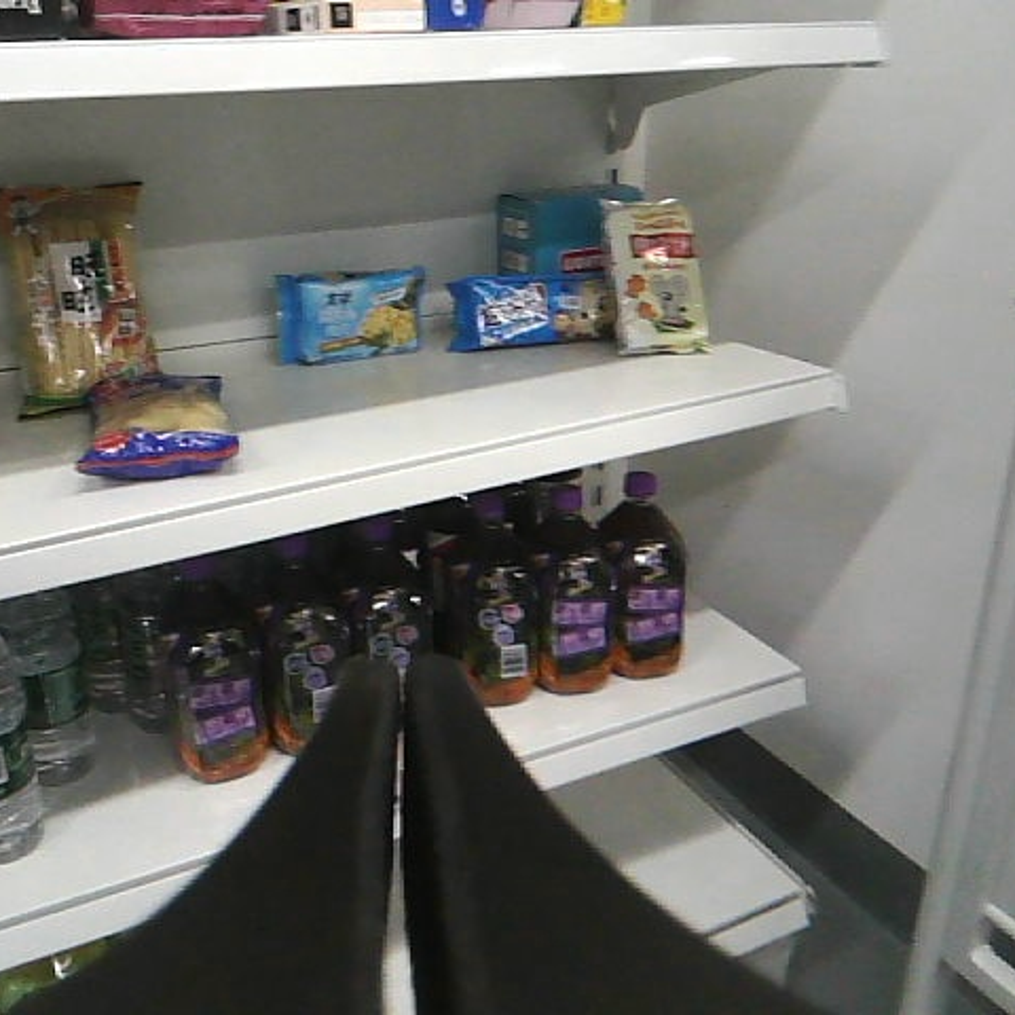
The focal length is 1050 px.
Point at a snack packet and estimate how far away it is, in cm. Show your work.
Location: (68, 233)
Endpoints: (65, 186), (86, 390)
Span in the image = √((86 - 65)² + (390 - 186)²) = 205 px
Real span ≈ 17.9 cm
Distance = focal length · real span / span in the image = 1050 · 17.9 / 205 = 91.7 cm
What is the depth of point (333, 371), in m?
1.013
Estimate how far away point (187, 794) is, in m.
0.896
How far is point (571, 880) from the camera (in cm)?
7.4
